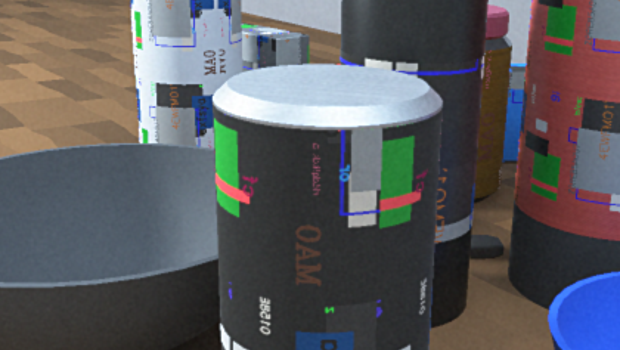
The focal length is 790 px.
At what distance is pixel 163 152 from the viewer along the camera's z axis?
1.324ft

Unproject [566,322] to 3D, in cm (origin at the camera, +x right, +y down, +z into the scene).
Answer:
(9.5, 5.5, 28.6)

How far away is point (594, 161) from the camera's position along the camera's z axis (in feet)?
1.051

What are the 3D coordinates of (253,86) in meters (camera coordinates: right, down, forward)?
(-0.016, -0.025, 0.225)

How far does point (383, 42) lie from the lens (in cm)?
30.1

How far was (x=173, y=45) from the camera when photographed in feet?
1.578

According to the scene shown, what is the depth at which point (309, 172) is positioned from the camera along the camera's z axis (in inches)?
8.07

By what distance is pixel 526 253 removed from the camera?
35.9cm

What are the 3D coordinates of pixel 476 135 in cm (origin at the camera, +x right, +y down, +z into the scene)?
(6.9, -1.7, 32.5)

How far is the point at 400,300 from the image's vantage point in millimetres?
224

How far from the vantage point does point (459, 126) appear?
12.34 inches

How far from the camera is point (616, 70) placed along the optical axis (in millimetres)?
306
